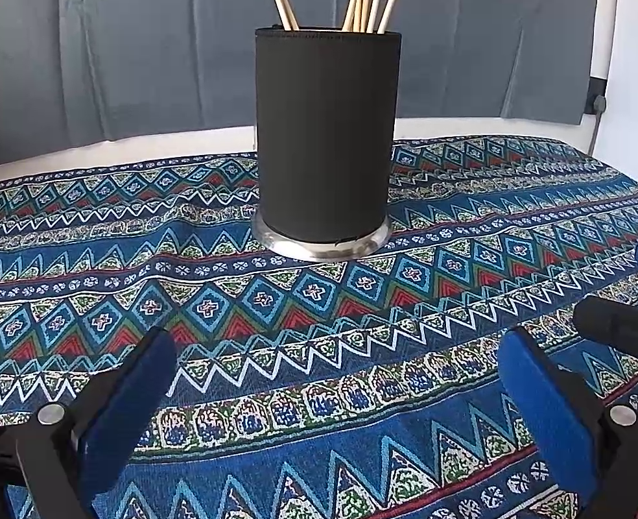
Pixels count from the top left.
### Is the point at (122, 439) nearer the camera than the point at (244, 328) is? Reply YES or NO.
YES.

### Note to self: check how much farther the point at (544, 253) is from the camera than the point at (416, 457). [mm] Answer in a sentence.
It's 143 millimetres farther away.

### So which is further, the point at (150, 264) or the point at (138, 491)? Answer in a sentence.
I'd go with the point at (150, 264).

